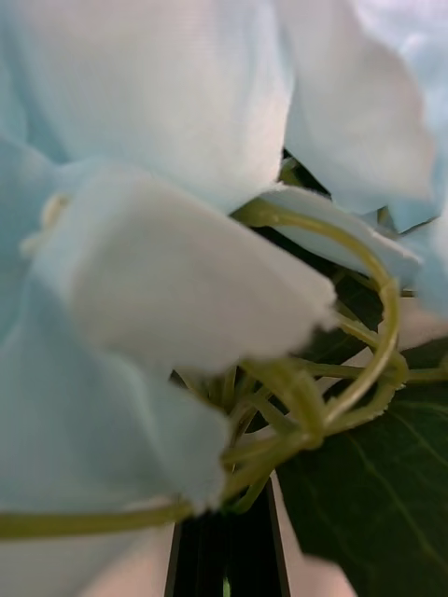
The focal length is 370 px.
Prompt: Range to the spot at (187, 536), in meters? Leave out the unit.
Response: 0.08

